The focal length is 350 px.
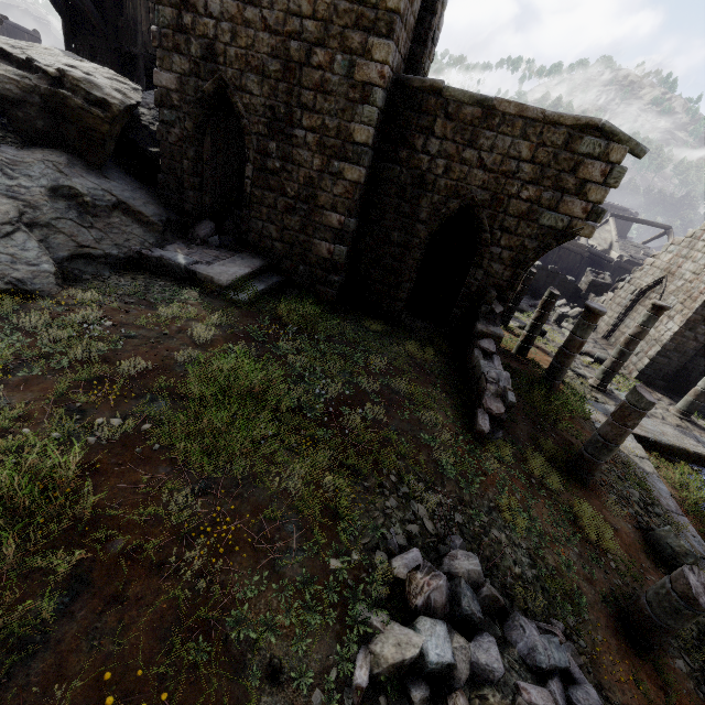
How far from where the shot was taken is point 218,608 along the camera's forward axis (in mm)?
3346

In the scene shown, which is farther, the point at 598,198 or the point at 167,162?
the point at 167,162

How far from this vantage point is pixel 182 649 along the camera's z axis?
2.98 m

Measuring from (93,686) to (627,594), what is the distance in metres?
7.90

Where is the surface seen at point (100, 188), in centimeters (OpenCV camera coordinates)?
(-636, -413, 891)

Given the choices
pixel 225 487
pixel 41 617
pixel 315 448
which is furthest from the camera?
pixel 315 448

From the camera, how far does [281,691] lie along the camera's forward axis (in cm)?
315

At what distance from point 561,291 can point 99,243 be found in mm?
26578

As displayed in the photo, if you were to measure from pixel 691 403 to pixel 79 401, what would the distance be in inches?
766

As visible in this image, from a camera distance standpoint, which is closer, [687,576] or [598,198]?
[687,576]

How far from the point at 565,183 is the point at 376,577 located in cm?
963

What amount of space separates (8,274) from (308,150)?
22.4 ft

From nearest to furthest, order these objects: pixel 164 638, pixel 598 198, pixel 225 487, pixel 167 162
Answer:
pixel 164 638 < pixel 225 487 < pixel 598 198 < pixel 167 162

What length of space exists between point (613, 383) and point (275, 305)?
598 inches

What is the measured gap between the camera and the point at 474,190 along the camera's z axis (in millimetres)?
9336

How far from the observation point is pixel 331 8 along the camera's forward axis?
7.62m

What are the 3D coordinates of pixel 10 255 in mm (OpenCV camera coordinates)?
(-6224, -1774, 6414)

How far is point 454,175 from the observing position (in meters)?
9.32

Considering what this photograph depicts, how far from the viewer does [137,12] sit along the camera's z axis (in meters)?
16.2

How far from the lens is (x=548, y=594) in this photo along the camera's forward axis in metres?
5.48

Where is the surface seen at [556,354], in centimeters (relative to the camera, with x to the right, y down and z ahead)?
(634, 5, 1094)

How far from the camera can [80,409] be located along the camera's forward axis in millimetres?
4512

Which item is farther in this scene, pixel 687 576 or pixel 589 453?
pixel 589 453
